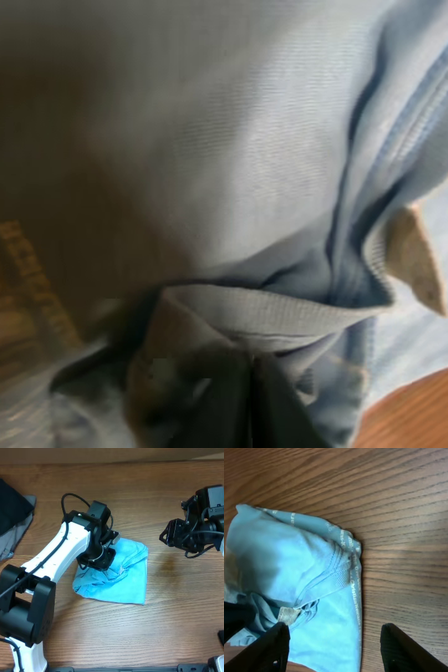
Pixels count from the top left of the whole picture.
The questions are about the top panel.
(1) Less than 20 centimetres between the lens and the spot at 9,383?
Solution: yes
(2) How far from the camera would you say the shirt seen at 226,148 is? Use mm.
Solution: approximately 92 millimetres
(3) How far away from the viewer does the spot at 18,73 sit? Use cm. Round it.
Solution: approximately 7 centimetres
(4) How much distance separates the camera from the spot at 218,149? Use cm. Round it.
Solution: approximately 9 centimetres
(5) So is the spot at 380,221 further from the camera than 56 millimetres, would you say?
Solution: yes
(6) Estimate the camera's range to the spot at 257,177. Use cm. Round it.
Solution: approximately 10 centimetres
